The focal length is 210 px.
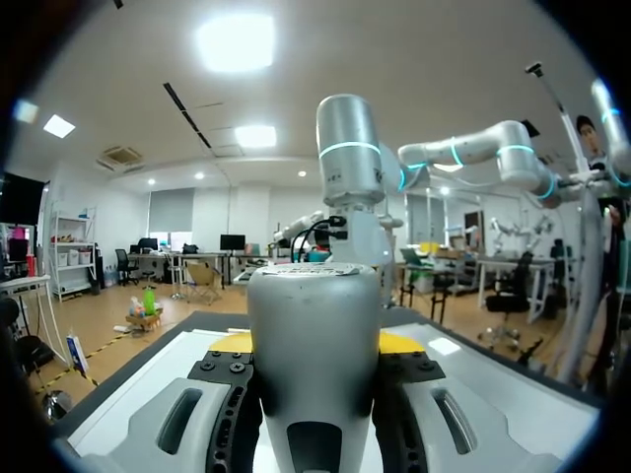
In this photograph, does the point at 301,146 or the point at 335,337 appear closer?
the point at 335,337

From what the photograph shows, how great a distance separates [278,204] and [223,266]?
196.1 centimetres

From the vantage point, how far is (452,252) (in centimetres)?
346.9

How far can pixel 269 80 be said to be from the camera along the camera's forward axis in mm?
1633

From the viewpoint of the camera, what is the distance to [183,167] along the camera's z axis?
131.45 inches

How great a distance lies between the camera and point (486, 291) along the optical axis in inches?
117.03

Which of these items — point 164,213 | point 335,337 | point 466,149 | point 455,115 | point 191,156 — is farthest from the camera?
point 164,213

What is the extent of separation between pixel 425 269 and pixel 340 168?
79.03 inches

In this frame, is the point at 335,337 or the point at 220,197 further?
the point at 220,197

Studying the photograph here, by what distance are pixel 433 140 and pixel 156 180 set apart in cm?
583.3

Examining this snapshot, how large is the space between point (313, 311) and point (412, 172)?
67.0 centimetres

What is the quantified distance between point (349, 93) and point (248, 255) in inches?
152.88

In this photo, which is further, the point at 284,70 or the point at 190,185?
the point at 190,185

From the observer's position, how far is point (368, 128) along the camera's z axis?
0.933 ft

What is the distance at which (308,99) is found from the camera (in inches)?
79.38

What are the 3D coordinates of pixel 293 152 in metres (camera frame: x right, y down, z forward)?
(-0.497, -1.667, 3.512)

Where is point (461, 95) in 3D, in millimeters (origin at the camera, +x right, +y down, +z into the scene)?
(1600, -1692, 1492)

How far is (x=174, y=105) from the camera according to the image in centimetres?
163.3

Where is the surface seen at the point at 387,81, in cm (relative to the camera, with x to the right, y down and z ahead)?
(70.3, -170.7, 161.0)

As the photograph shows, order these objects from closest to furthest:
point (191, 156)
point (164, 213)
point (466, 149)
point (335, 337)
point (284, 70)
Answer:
point (335, 337) < point (466, 149) < point (284, 70) < point (191, 156) < point (164, 213)

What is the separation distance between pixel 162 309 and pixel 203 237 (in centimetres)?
290.5

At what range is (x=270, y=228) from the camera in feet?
15.866

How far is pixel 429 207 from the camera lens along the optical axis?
4479 mm
